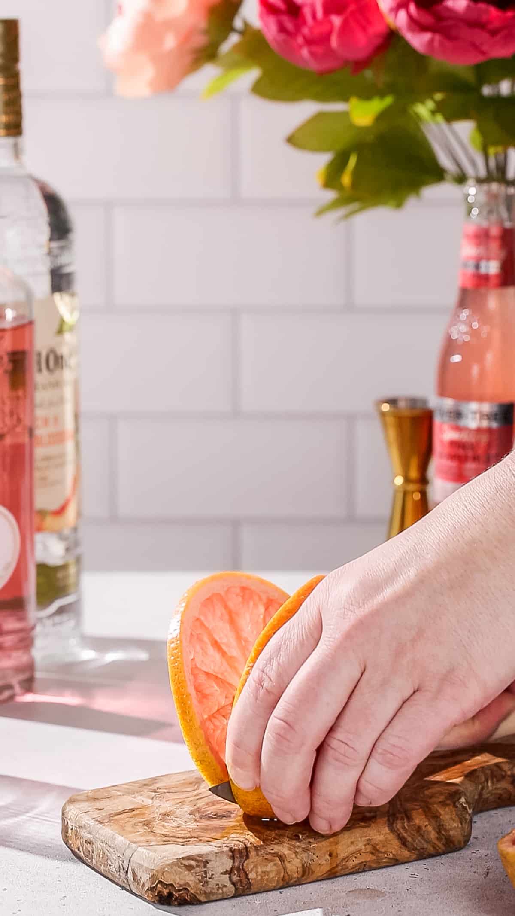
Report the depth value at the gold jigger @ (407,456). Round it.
About 110 cm

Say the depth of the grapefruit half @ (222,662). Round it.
About 91 cm

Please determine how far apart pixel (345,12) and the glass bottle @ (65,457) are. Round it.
About 29 cm

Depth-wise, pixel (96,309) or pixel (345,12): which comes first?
Pixel (345,12)

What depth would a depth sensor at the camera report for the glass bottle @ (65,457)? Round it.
About 106 cm

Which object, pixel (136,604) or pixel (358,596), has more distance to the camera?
Pixel (136,604)

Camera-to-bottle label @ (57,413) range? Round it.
About 105 cm

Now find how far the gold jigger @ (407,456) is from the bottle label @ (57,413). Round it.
About 21 cm

